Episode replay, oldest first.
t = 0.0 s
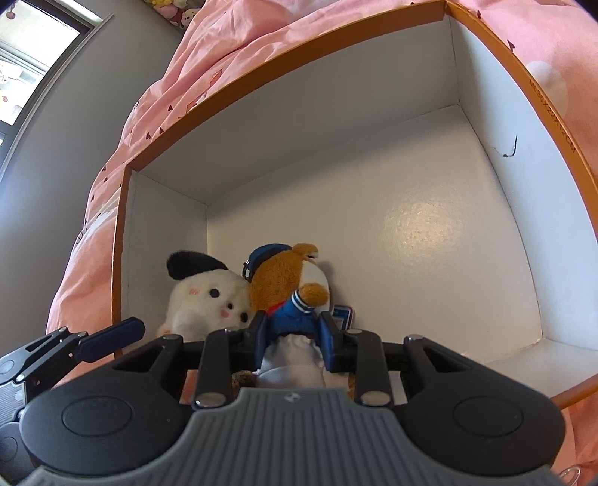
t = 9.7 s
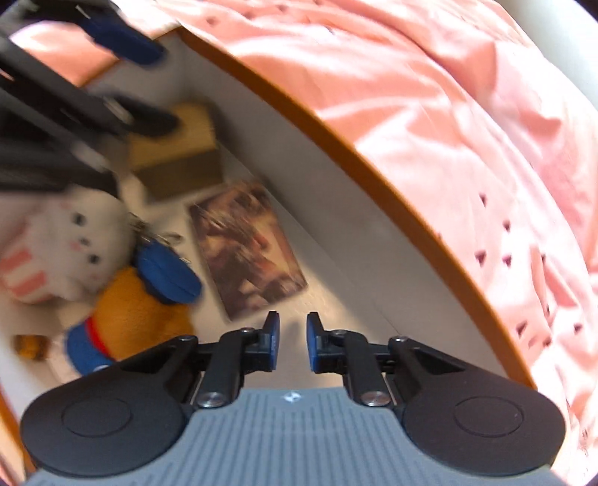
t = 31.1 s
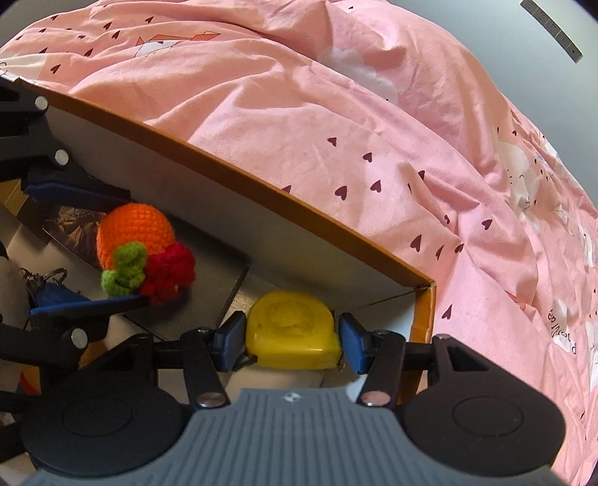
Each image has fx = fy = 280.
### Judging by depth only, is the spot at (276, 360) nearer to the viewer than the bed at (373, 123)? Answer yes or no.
Yes

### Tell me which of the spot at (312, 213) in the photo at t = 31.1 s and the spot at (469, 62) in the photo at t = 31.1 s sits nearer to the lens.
spot at (312, 213) in the photo at t = 31.1 s

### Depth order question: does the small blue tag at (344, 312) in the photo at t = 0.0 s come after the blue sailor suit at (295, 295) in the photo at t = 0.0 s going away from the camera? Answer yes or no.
Yes

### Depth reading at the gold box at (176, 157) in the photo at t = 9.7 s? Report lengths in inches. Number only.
6.3

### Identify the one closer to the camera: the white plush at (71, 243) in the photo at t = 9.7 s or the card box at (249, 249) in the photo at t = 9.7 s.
white plush

